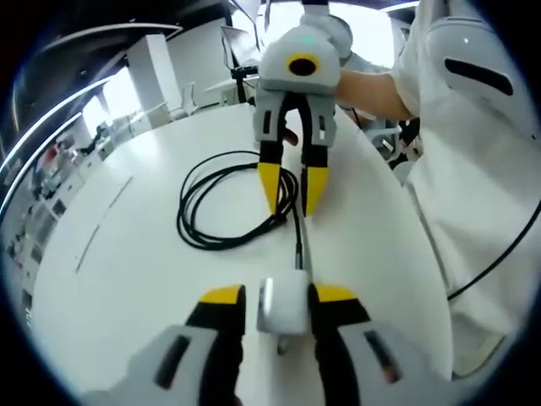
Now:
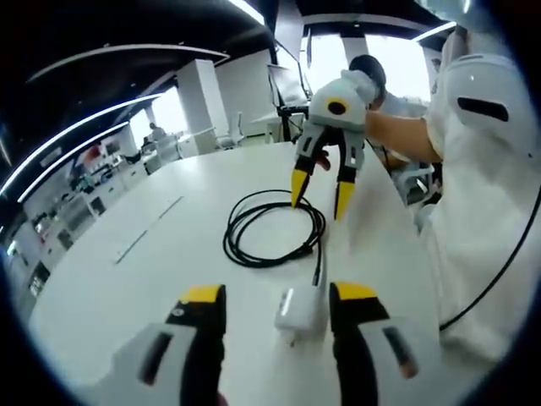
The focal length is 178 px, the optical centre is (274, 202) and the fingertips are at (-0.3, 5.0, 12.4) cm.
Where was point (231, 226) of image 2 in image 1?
[183, 202]
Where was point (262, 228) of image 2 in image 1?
[220, 199]
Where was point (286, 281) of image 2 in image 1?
[256, 261]
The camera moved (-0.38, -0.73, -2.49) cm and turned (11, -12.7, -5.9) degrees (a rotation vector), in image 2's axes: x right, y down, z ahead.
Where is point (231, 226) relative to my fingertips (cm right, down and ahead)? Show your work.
Same point in image 1: (183, 202)
Lens distortion: small
With the camera's turn undone = (183, 202) rotated by (-11, 12.7, 5.9) degrees = (226, 228)
Disparity in x = 226 − 231 = -5 px, too small to triangulate
Depth by eye ≈ 28.2 cm
Right of the camera ≈ -7.0 cm
Down from the camera ≈ 3.8 cm
From the fingertips = (right, down, depth) − fingertips = (-7.0, 3.8, 28.2) − (-0.3, 5.0, 12.4) = (-6.7, -1.2, 15.8) cm
If I closed now, would that point be between the fingertips? no
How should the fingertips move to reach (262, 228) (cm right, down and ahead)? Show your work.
Same point in image 1: (220, 199)
Lens distortion: small
With the camera's turn undone = (220, 199) rotated by (-11, 12.7, 5.9) degrees = (259, 230)
Disparity in x = 259 − 262 = -3 px, too small to triangulate
Depth by eye ≈ 27.3 cm
Right of the camera = (x − centre x) × depth ÷ focal length = (262 − 274) × 27.3 ÷ 178 = -1.8 cm
Down from the camera = (y − centre y) × depth ÷ focal length = (228 − 202) × 27.3 ÷ 178 = 4.0 cm
From the fingertips = (right, down, depth) − fingertips = (-1.8, 4.0, 27.3) − (-0.3, 5.0, 12.4) = (-1.5, -1.0, 14.9) cm
If I closed now, would that point be between the fingertips? no
